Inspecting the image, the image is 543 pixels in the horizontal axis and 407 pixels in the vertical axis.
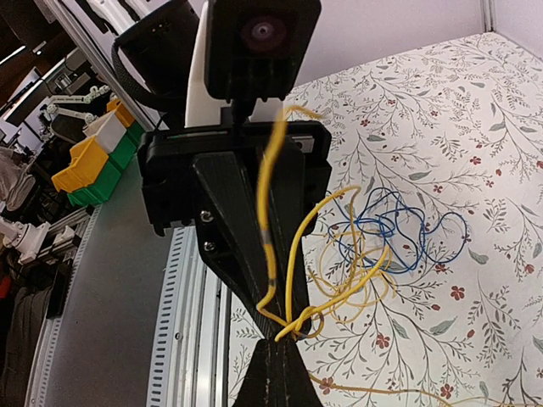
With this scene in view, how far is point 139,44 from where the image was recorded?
145 mm

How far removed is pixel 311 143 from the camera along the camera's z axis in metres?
0.153

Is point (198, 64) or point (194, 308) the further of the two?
point (194, 308)

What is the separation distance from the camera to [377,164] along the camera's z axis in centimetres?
41.3

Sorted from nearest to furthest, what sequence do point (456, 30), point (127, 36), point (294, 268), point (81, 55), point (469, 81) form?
1. point (294, 268)
2. point (127, 36)
3. point (469, 81)
4. point (456, 30)
5. point (81, 55)

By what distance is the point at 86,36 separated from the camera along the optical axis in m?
0.557

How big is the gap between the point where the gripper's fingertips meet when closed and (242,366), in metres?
0.259

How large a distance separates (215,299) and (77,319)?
1.190 feet

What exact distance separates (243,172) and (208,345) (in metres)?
0.309

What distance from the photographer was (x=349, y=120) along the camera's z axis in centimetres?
50.4

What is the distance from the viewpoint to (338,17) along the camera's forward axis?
0.588 metres

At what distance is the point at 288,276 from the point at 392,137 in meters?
0.405

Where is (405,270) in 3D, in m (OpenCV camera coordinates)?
(0.151, 0.078, 0.298)

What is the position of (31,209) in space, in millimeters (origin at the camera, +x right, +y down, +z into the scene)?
(-2466, 81, 2255)

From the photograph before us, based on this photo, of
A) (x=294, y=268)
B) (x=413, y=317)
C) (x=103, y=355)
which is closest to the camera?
(x=294, y=268)

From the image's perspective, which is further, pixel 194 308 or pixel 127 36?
pixel 194 308

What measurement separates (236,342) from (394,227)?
24.2 centimetres

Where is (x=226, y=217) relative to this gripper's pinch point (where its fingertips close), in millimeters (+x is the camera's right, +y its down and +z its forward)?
(-18, -46, 14)

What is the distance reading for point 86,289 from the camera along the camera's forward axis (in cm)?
52.9

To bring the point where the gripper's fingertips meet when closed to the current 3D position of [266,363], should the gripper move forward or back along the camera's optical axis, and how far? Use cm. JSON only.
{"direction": "back", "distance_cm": 1.9}

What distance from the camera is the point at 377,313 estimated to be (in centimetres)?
28.5

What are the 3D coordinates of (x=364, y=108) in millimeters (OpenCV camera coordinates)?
(173, -175, 507)

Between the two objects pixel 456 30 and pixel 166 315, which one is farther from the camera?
pixel 456 30

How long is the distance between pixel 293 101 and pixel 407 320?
1.707ft

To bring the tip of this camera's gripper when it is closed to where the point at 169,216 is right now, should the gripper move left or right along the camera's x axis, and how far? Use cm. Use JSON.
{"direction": "left", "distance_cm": 5.7}

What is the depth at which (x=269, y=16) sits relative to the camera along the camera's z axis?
79mm

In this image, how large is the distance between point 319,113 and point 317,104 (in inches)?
1.37
